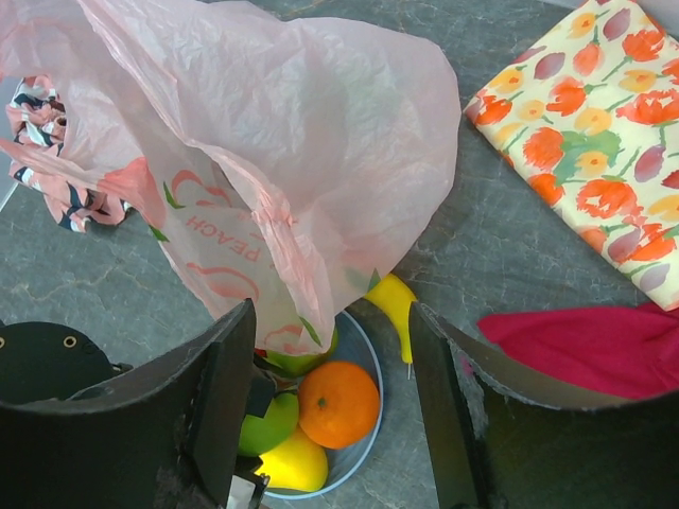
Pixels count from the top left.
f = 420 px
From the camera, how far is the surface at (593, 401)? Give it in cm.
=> It's about 6.5 cm away.
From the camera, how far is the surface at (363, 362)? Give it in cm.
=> It's about 41.2 cm away.
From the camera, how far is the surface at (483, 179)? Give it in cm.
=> It's about 42.2 cm away.
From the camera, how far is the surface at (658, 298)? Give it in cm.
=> It's about 32.9 cm away.
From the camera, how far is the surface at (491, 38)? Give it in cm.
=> It's about 45.3 cm away.
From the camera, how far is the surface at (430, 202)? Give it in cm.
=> It's about 37.9 cm away.
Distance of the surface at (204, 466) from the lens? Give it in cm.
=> Around 9.1 cm.
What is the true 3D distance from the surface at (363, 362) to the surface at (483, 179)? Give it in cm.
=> My estimate is 22.1 cm.
